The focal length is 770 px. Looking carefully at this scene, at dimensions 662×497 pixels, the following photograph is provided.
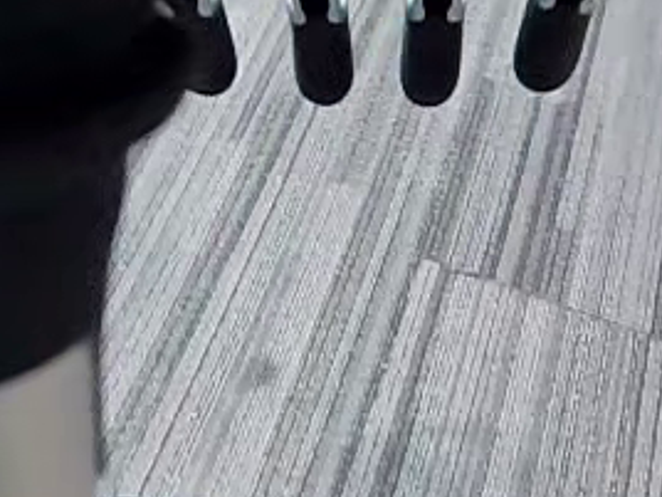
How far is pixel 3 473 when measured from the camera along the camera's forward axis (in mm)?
76

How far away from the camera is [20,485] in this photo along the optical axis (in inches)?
3.05

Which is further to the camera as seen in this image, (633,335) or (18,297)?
(633,335)

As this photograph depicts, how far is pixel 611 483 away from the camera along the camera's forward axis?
0.544 metres

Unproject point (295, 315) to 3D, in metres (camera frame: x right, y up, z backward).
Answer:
(-0.027, -0.053, -0.621)

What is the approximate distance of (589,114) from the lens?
2.346 feet

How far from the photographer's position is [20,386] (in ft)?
0.238

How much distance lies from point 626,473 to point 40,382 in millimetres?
555

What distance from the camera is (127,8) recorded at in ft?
0.213

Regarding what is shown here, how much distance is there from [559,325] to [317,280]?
200mm

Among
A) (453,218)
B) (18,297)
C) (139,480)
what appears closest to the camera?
(18,297)

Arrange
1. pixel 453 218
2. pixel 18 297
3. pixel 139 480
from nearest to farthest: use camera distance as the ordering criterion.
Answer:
pixel 18 297 → pixel 139 480 → pixel 453 218

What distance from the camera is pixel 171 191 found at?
670mm

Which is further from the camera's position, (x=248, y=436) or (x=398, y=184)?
(x=398, y=184)

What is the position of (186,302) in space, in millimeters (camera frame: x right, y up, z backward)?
(-110, -42, -620)

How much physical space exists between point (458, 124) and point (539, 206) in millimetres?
112

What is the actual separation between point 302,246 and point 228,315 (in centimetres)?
8.5

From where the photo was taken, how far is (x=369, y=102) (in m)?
0.721

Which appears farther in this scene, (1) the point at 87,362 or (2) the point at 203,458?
(2) the point at 203,458

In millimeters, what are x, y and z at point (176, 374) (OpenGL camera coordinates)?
(-113, -94, -594)

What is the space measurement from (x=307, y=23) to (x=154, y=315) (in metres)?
0.462

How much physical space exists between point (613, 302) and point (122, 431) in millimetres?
392

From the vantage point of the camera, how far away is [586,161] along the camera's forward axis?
0.689 m
